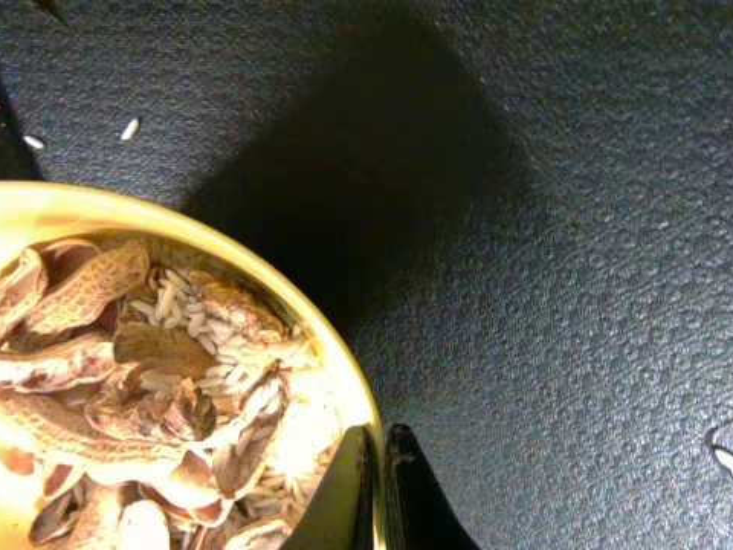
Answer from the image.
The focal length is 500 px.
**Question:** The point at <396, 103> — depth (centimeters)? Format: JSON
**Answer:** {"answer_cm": 10.4}

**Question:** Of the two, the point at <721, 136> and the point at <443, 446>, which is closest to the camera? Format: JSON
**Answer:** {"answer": "point at <721, 136>"}

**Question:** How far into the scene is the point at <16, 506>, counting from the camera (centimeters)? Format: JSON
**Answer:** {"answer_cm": 11.5}

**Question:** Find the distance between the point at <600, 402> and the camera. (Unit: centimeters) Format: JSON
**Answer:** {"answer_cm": 10.7}

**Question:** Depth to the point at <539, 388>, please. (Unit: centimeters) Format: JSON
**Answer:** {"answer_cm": 11.2}

